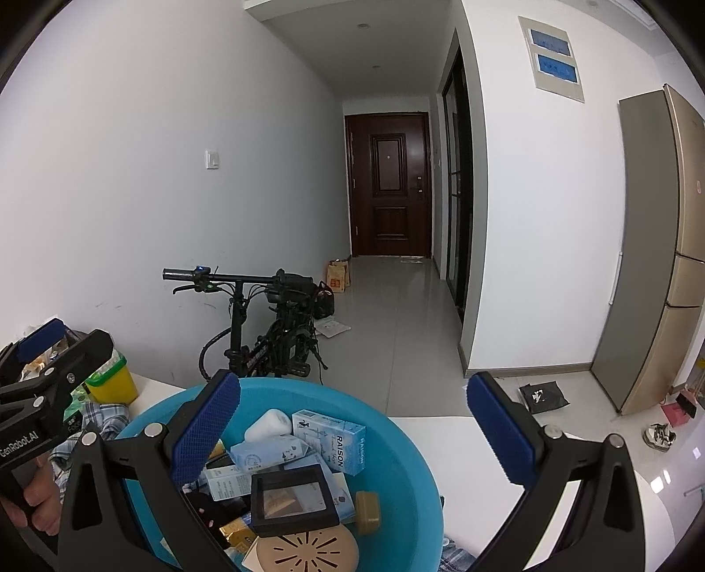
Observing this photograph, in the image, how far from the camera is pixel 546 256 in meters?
1.127

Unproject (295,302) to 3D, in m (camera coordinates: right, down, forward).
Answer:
(-0.282, 0.039, 1.364)

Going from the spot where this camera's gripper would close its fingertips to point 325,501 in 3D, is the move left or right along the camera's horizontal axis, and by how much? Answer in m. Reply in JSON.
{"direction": "left", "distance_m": 0.021}

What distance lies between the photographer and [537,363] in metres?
1.367

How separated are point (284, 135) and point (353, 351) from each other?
166.2 centimetres

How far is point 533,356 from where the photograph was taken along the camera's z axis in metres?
1.358

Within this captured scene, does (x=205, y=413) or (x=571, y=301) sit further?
(x=571, y=301)

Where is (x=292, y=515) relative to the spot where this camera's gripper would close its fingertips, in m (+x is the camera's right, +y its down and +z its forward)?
(-0.046, 0.134, 0.024)

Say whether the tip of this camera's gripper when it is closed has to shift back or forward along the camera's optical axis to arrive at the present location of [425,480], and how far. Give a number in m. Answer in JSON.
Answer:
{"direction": "forward", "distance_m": 0.055}

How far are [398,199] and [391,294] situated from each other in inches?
67.64

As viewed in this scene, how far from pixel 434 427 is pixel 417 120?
3960 mm

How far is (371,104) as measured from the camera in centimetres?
318.7

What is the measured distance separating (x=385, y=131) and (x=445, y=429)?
3939mm

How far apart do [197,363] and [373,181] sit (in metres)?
3.441

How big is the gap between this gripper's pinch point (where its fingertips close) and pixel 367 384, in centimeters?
146.1

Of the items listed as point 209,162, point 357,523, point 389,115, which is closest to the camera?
point 357,523

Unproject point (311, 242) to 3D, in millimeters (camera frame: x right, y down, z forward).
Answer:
(-362, -482, 2461)

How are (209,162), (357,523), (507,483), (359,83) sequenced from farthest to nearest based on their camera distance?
(359,83)
(209,162)
(507,483)
(357,523)

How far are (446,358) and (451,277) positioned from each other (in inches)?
50.69

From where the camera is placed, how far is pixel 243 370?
867mm

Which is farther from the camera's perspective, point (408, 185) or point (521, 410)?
point (408, 185)

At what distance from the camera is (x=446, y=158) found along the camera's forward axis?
8.348 feet

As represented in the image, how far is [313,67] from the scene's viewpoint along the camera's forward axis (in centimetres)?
207.0

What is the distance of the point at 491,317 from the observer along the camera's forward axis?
1328mm

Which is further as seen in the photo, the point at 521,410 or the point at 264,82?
the point at 264,82

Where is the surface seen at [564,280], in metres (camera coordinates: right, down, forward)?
(1.164, -0.078, 1.139)

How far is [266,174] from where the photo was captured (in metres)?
1.565
